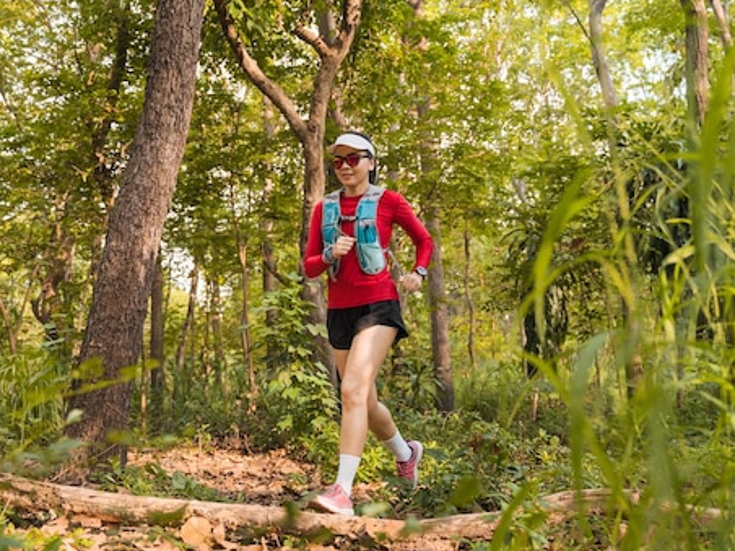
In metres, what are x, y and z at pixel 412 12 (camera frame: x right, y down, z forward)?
(0.58, -3.40, 9.88)

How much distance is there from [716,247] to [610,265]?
36cm

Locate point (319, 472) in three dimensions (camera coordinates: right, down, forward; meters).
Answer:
(-0.38, 1.57, 6.09)

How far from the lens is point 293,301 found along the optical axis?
6789 millimetres

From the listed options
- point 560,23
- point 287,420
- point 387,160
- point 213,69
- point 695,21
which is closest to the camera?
point 695,21

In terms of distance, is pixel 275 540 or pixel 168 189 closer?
pixel 275 540

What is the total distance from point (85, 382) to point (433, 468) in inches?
91.3

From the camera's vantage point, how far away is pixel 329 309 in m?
4.21

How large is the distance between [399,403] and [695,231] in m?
9.16

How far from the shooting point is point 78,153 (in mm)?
9667

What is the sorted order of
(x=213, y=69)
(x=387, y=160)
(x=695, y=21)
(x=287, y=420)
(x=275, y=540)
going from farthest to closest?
(x=387, y=160) > (x=213, y=69) > (x=287, y=420) > (x=275, y=540) > (x=695, y=21)

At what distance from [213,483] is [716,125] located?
17.7 feet

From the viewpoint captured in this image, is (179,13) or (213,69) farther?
(213,69)

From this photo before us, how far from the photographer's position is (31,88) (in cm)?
1298

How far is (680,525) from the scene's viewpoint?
131 centimetres

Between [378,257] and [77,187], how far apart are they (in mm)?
7078

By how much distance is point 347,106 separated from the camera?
10.7m

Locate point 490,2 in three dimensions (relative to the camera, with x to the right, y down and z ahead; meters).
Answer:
(2.71, -6.04, 16.96)

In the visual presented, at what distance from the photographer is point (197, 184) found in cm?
1009

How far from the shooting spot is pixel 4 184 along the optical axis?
32.7 ft

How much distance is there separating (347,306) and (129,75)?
7233 mm

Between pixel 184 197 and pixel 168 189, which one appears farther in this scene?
pixel 184 197

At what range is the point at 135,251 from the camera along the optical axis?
182 inches
